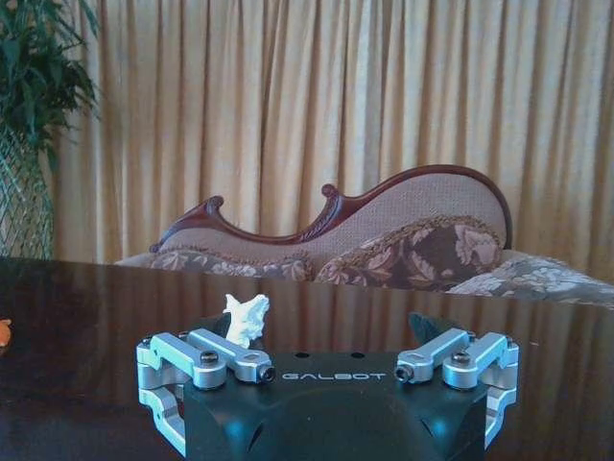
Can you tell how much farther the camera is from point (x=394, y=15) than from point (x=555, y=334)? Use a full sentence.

The depth offset of point (x=394, y=15) relative to point (x=555, y=334) is 1.73 metres.

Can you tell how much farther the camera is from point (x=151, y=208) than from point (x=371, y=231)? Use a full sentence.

The depth offset of point (x=151, y=208) relative to point (x=371, y=231) is 0.83 metres.

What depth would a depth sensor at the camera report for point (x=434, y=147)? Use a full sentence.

Point (x=434, y=147) is at a depth of 2.20 metres.

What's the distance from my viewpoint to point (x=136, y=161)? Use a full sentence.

From the lens, point (x=136, y=161) is about 2.46 metres away.

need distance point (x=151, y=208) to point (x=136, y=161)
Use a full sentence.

The 3D distance between point (x=151, y=208) and point (x=136, y=161) comes to 0.32 metres.

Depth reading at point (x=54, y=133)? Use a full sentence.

The range from the camera to point (x=54, y=133) is 2.44 metres.

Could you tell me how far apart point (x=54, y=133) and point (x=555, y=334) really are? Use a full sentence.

Taking depth into account, point (x=54, y=133) and point (x=555, y=334) are 2.89 metres apart.

